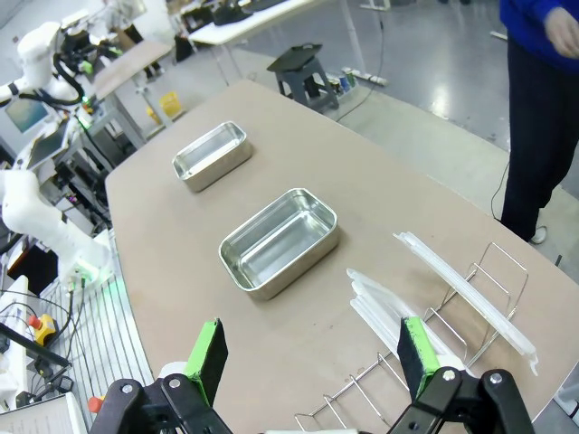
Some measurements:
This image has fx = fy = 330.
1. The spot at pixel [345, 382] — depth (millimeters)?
That's 391 mm.
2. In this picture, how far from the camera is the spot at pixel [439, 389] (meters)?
Maybe 0.083 m.
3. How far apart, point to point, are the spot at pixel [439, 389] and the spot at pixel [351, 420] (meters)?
Close to 0.336 m.
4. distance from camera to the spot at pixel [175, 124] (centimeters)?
Looks like 119.3 cm.
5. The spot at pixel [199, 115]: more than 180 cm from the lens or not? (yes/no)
no
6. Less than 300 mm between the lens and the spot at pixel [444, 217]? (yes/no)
no
